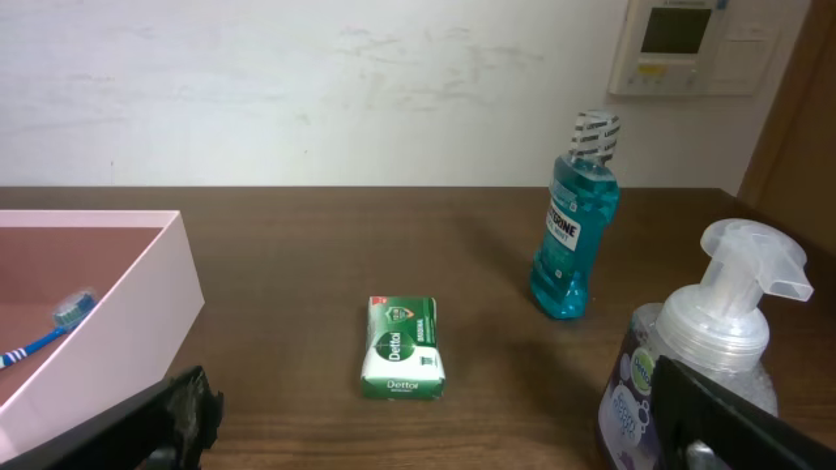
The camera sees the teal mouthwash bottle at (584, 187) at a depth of 0.328 m.
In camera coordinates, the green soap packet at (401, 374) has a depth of 0.285 m.
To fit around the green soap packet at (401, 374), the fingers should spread 0.050 m.
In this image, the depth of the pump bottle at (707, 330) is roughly 0.192 m.
